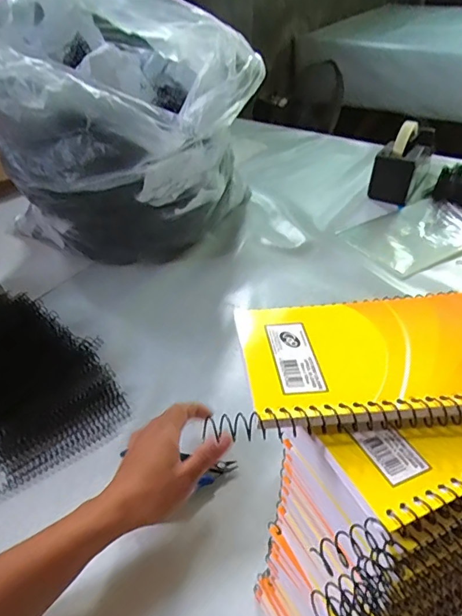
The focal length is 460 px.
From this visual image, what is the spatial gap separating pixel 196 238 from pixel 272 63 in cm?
175.6

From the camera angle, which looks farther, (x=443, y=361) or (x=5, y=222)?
(x=5, y=222)

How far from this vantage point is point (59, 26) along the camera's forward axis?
0.711 meters

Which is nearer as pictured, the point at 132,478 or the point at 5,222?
the point at 132,478

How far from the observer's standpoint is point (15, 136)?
1.922 feet

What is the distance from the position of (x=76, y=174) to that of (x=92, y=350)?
220 mm

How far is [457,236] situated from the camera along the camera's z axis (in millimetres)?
854

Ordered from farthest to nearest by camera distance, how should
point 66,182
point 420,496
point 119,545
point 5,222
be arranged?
point 5,222, point 66,182, point 119,545, point 420,496

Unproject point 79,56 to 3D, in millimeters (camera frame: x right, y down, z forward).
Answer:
(-213, -350, 665)

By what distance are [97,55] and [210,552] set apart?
61.6 centimetres

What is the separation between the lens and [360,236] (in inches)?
34.42

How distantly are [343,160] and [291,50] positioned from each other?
1.472 meters

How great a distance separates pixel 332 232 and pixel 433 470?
742 mm

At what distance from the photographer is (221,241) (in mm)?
850

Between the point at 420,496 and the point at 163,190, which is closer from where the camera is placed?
the point at 420,496

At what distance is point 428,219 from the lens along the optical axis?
2.961 feet

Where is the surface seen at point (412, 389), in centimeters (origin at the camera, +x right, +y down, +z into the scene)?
(8.0, 3.6, 20.1)

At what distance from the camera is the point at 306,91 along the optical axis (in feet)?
5.303

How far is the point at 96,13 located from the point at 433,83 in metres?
1.763

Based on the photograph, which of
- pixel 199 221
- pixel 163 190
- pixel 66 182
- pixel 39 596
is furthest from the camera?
pixel 199 221

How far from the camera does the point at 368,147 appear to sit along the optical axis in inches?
48.67

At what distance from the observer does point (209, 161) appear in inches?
25.97

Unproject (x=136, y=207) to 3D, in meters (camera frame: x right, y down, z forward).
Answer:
(-0.137, -0.142, 0.666)
